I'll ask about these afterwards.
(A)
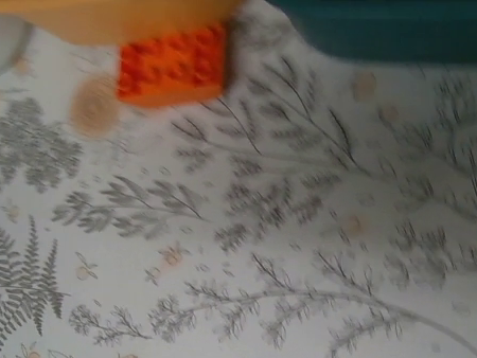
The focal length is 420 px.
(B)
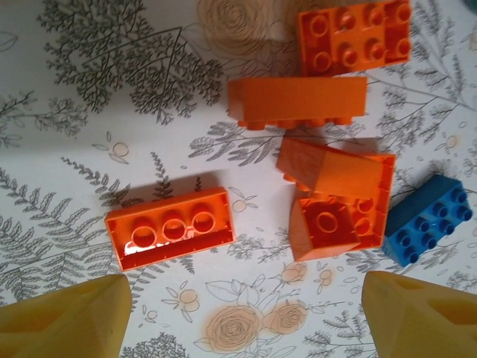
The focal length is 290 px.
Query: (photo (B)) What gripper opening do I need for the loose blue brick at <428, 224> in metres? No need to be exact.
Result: 0.04 m
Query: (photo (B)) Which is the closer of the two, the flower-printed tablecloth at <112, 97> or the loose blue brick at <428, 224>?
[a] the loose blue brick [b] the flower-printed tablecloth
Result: b
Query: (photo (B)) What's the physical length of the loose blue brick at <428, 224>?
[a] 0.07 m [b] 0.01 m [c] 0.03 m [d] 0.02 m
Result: a
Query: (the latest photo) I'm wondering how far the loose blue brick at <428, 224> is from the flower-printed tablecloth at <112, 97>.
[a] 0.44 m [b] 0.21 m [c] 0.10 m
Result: b
